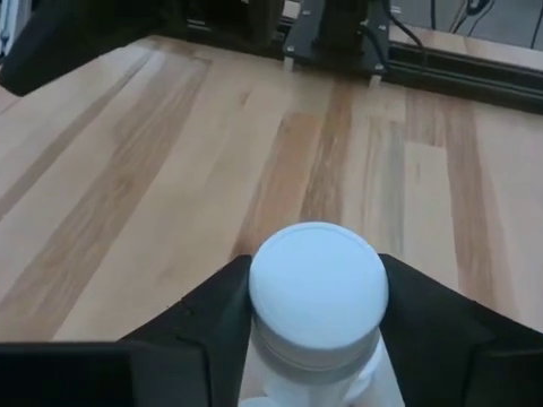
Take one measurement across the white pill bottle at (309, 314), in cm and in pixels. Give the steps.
Physical span ≈ 3.0 cm
Opposite edges: (255, 314), (382, 314)
Span in pixels = 382 - 255 = 127 px
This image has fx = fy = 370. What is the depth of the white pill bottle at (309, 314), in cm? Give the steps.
Distance = focal length · physical span / span in pixels = 370 · 3.0 / 127 = 8.7 cm
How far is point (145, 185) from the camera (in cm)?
31.5
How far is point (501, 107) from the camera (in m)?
0.44
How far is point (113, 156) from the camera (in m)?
0.33
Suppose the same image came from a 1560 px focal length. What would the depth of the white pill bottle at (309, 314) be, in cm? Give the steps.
Distance = focal length · physical span / span in pixels = 1560 · 3.0 / 127 = 36.9 cm
